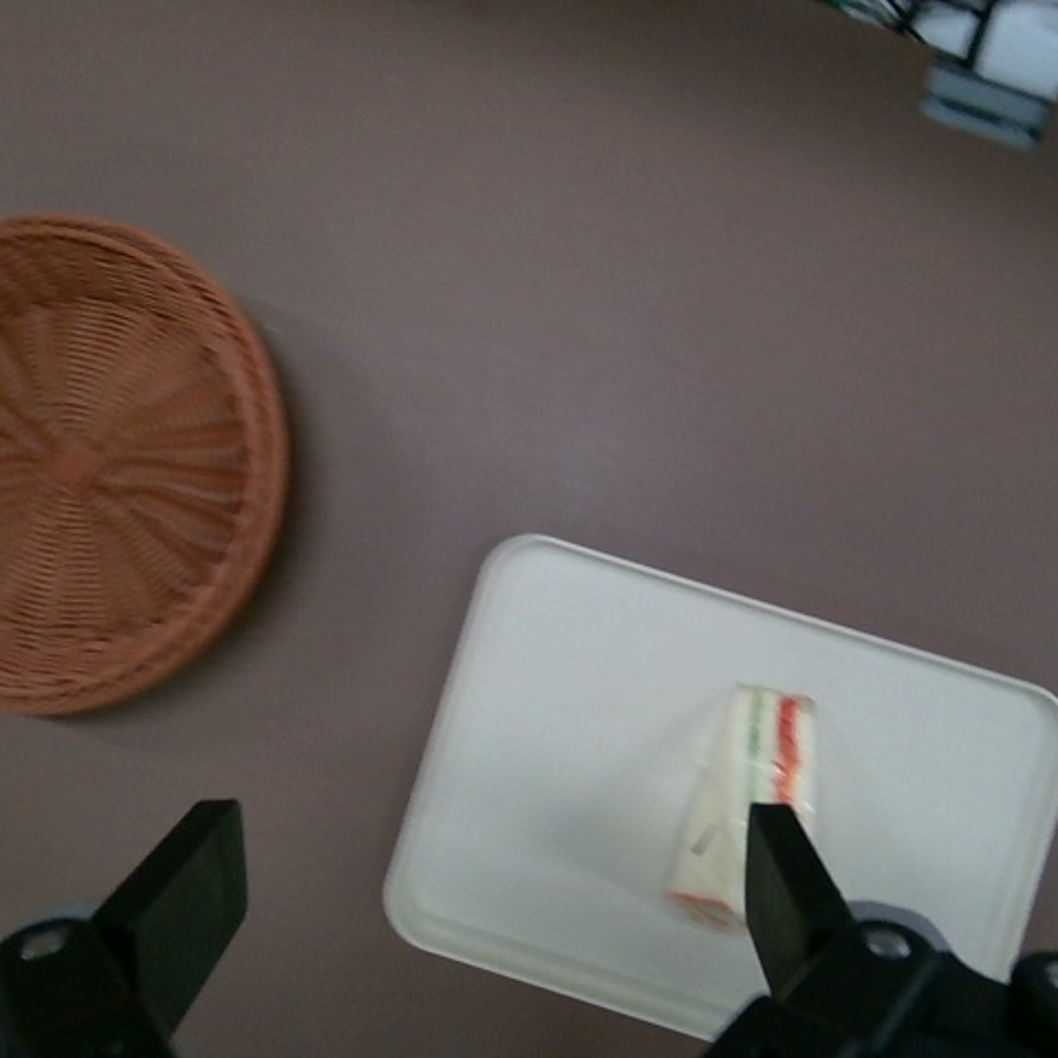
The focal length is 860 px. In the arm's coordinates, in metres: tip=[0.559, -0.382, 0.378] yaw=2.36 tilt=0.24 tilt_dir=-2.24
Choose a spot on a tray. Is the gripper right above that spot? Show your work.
Tray: pixel (560, 728)
Where the gripper would land: (561, 667)
Gap right in the picture ≈ -0.001 m
Gap up in the picture ≈ -0.037 m
Picture right, in the arm's axes = (cos(yaw), sin(yaw)) = (cos(2.36), sin(2.36)) = (-0.710, 0.704)
Picture up, in the arm's axes = (-sin(yaw), cos(yaw)) = (-0.704, -0.710)
Move = gap right × picture right + gap up × picture up = -0.001 × (-0.710, 0.704) + (-0.037) × (-0.704, -0.710) = (0.027, 0.026) m
Goal = tip + move = (0.559, -0.382) + (0.027, 0.026) = (0.586, -0.356) m
Distance to move = √(0.027² + 0.026²) = 0.037 m
Lined up (within 0.02 m)? 0.037 ≥ 0.02, so no
